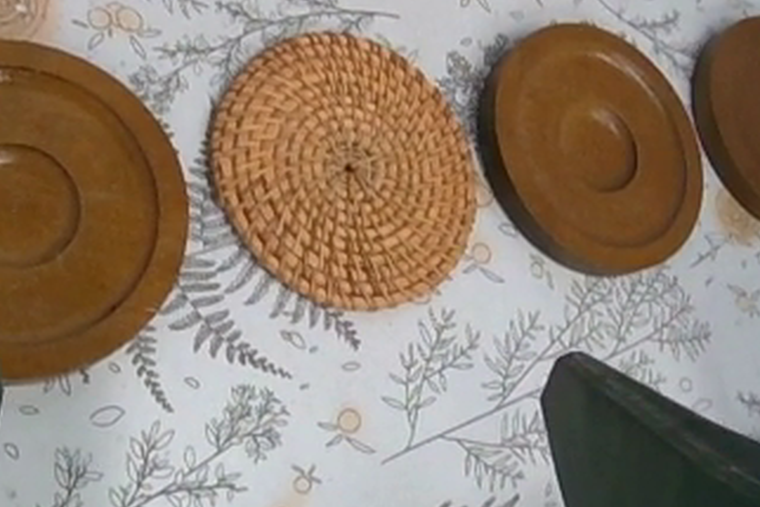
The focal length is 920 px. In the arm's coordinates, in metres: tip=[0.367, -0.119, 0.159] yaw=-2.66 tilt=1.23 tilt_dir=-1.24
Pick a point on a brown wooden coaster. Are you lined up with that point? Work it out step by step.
Brown wooden coaster: at (5, 187)
Where the gripper would land if lowered straight down: (85, 462)
Offset right in the image ≈ -0.032 m
Offset up in the image ≈ 0.081 m
Image right, in the arm's axes = (cos(yaw), sin(yaw)) = (cos(-2.66), sin(-2.66)) = (-0.886, -0.463)
Image up, in the arm's axes = (-sin(yaw), cos(yaw)) = (0.463, -0.886)
Move = offset right × image right + offset up × image up = -0.032 × (-0.886, -0.463) + 0.081 × (0.463, -0.886) = (0.066, -0.057) m
New position = tip + move = (0.367, -0.119) + (0.066, -0.057) = (0.433, -0.176) m
Length of the move = √(0.066² + (-0.057)²) = 0.087 m
Lined up (within 0.02 m)? 0.087 ≥ 0.02, so no
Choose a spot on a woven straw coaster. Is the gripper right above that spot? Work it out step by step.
Woven straw coaster: at (341, 152)
Where the gripper would land if lowered straight down: (85, 462)
Offset right in the image ≈ 0.083 m
Offset up in the image ≈ 0.113 m
Image right, in the arm's axes = (cos(yaw), sin(yaw)) = (cos(-2.66), sin(-2.66)) = (-0.886, -0.463)
Image up, in the arm's axes = (-sin(yaw), cos(yaw)) = (0.463, -0.886)
Move = offset right × image right + offset up × image up = 0.083 × (-0.886, -0.463) + 0.113 × (0.463, -0.886) = (-0.021, -0.139) m
New position = tip + move = (0.367, -0.119) + (-0.021, -0.139) = (0.346, -0.258) m
Length of the move = √((-0.021)² + (-0.139)²) = 0.141 m
Lined up (within 0.02 m)? 0.141 ≥ 0.02, so no
